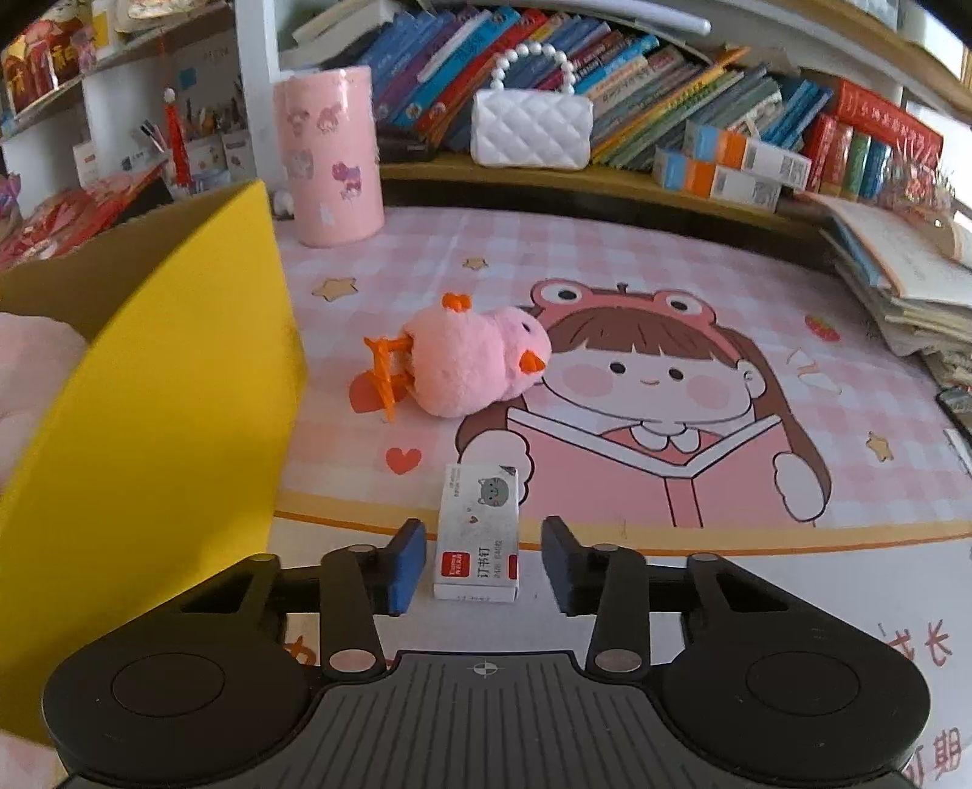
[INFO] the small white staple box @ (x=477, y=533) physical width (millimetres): 30
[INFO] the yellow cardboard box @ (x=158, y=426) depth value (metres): 0.10
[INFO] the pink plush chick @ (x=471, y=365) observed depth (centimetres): 20
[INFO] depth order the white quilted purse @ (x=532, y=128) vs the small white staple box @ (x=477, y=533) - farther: white quilted purse
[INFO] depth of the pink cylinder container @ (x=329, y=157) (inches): 12
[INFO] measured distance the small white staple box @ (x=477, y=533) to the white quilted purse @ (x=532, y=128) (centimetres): 41
